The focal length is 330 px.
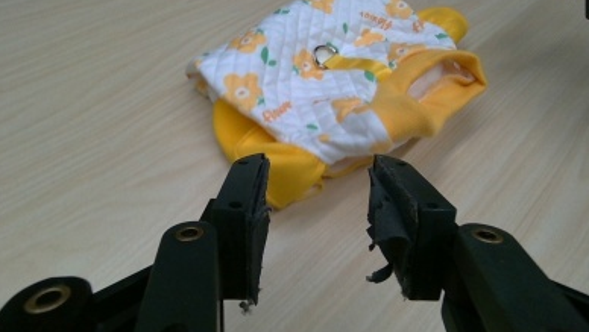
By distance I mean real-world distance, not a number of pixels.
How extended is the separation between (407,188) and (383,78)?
0.546 feet

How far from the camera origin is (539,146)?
0.796 ft

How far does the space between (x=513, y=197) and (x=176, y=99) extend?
24.7cm

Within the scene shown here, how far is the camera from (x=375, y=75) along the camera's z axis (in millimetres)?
231

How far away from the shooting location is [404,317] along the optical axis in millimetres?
168

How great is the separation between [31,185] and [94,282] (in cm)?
8.3

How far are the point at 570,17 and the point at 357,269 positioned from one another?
38.5 centimetres

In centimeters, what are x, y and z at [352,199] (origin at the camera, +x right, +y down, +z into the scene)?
(3.7, 2.1, 20.9)

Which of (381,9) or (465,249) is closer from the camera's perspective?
(465,249)

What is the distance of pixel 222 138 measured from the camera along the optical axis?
21.4 cm

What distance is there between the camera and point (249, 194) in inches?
3.04

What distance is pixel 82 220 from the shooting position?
191 mm

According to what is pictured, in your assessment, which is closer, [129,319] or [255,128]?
[129,319]

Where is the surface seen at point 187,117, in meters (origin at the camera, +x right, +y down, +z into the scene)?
(-0.079, -0.036, 0.242)

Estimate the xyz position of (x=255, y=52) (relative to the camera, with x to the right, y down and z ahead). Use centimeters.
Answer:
(-2.8, -8.1, 23.4)

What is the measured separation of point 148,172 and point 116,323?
166 millimetres

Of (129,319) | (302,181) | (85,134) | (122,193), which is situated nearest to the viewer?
(129,319)

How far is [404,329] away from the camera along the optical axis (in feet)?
0.54

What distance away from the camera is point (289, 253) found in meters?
0.18

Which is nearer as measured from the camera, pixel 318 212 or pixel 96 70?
pixel 318 212

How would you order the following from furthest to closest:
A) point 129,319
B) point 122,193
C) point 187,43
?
1. point 187,43
2. point 122,193
3. point 129,319

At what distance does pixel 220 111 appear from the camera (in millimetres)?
219

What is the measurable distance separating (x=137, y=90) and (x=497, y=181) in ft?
0.89
